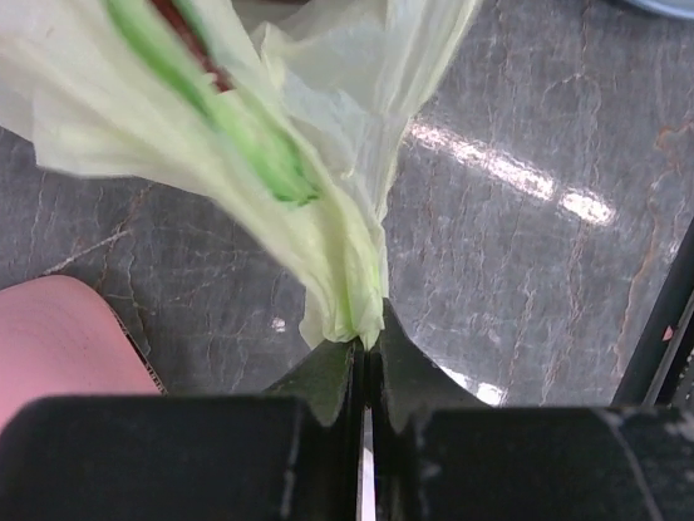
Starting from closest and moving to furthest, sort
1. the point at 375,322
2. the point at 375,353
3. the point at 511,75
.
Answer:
the point at 375,353 → the point at 375,322 → the point at 511,75

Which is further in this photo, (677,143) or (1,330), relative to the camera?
(677,143)

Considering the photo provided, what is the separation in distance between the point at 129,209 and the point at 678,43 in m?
0.319

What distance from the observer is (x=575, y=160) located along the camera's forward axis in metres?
0.271

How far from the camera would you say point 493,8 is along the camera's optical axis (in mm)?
260

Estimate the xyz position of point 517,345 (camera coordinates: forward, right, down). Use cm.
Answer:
(27.9, 9.8, 4.9)

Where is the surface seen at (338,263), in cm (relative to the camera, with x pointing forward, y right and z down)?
(12.1, -0.2, 0.1)

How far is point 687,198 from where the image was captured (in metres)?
0.277

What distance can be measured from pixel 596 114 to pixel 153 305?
0.873ft

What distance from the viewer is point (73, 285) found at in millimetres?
241

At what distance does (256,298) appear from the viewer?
0.268 meters

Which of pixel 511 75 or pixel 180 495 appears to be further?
pixel 511 75

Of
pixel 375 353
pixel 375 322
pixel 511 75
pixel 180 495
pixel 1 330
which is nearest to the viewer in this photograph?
pixel 180 495

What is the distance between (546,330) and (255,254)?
0.559 ft

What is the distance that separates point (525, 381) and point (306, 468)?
27.0 centimetres

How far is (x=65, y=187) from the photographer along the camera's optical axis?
10.12 inches

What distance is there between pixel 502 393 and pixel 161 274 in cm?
20.1

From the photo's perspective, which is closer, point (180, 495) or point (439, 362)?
point (180, 495)

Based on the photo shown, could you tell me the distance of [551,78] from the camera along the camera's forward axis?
26.6 cm

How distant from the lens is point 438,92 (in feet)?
0.861

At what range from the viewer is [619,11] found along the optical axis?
264 mm

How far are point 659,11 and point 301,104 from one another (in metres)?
0.219

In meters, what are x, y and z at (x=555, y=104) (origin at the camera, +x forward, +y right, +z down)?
(0.267, 0.117, -0.088)
